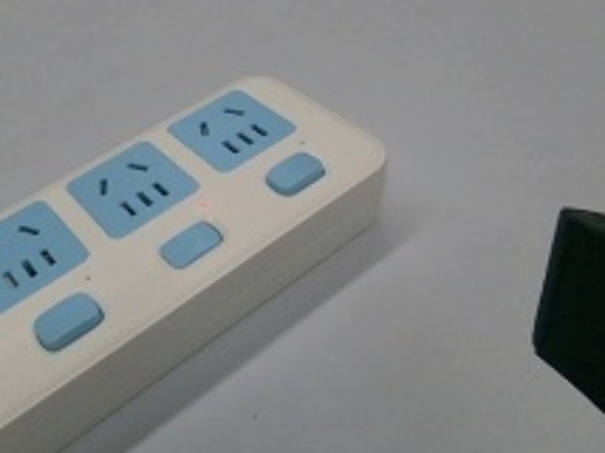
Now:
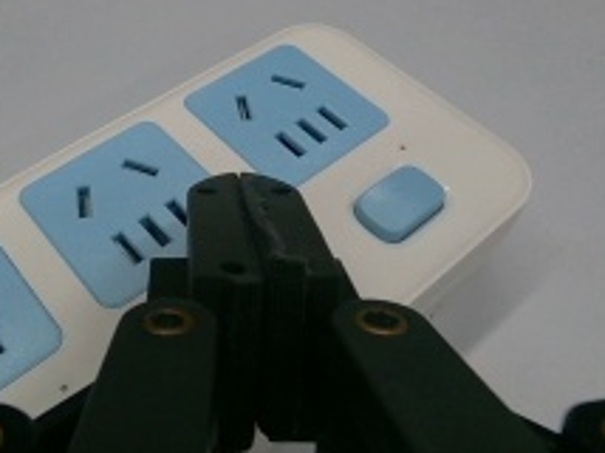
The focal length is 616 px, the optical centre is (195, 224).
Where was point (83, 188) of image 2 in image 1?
[103, 180]
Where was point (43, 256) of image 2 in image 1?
[79, 216]
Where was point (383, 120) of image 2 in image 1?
[292, 128]
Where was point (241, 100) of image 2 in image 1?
[203, 124]
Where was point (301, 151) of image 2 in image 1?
[237, 150]
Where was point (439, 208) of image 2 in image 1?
[321, 174]
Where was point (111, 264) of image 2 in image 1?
[118, 217]
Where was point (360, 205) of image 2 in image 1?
[269, 176]
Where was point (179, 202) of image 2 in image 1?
[160, 183]
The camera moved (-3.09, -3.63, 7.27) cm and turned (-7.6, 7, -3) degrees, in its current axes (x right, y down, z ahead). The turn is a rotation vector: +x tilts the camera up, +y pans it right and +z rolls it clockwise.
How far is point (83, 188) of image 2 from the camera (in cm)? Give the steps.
Match in image 1: (103, 180)
Lens distortion: small
Without the rotation = (103, 180) rotated by (7.6, -7, 3) degrees = (26, 87)
Parallax in y = 87 − 188 = -101 px
Pixels from centre = 87 − 224 = -137 px
Depth = (focal length × move down − pixels from centre × move ahead) ÷ parallax = (616 × (-3.63) − (-137) × 7.27) ÷ (-101) = (-2236.08 − (-995.99)) ÷ (-101) = -1240.09 ÷ (-101) = 12.3 cm
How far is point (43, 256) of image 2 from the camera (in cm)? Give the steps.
Match in image 1: (79, 216)
Lens distortion: small
Without the rotation = (79, 216) rotated by (7.6, -7, 3) degrees = (0, 124)
Parallax in y = 124 − 256 = -132 px
Pixels from centre = 124 − 224 = -100 px
Depth = (focal length × move down − pixels from centre × move ahead) ÷ parallax = (616 × (-3.63) − (-100) × 7.27) ÷ (-132) = (-2236.08 − (-727)) ÷ (-132) = -1509.08 ÷ (-132) = 11.4 cm
